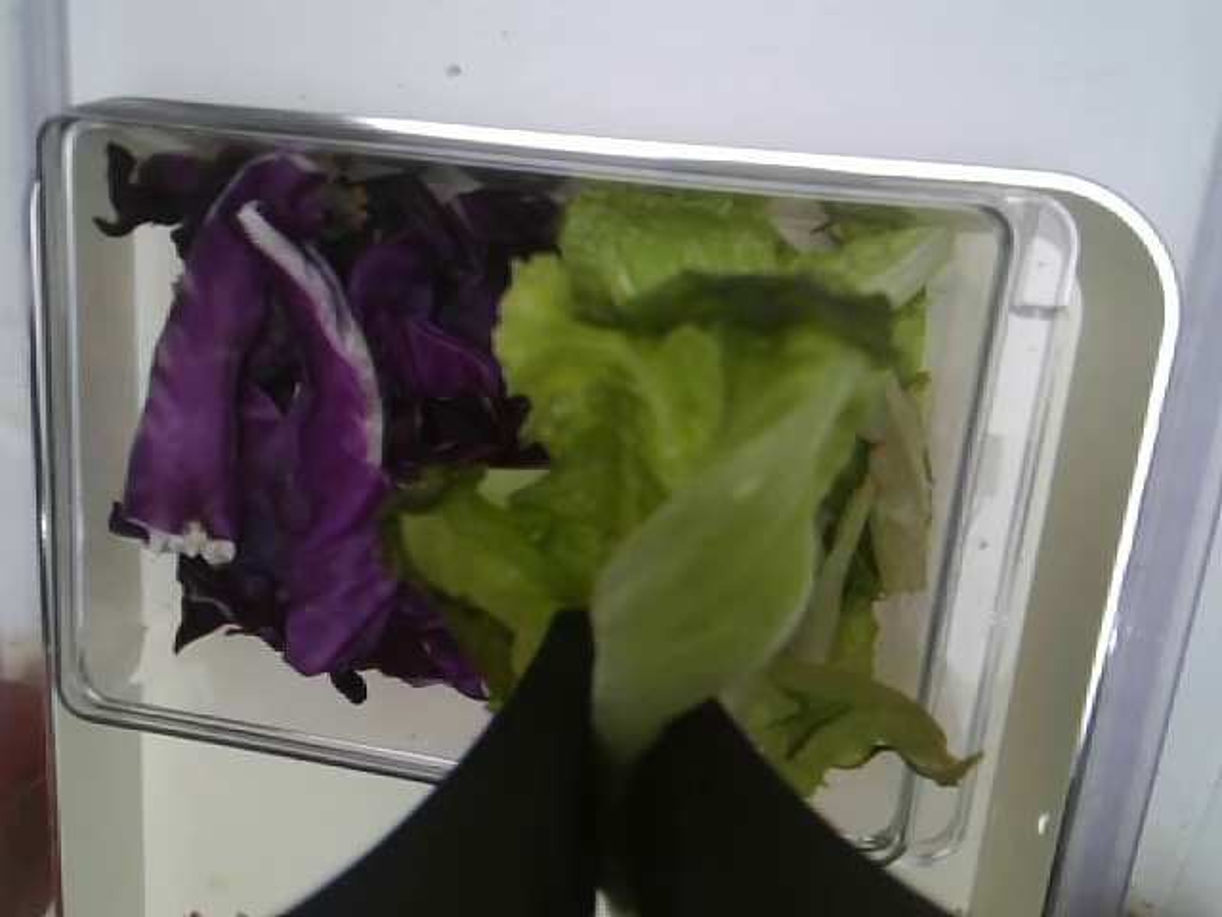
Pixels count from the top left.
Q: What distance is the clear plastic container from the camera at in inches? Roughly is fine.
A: 7
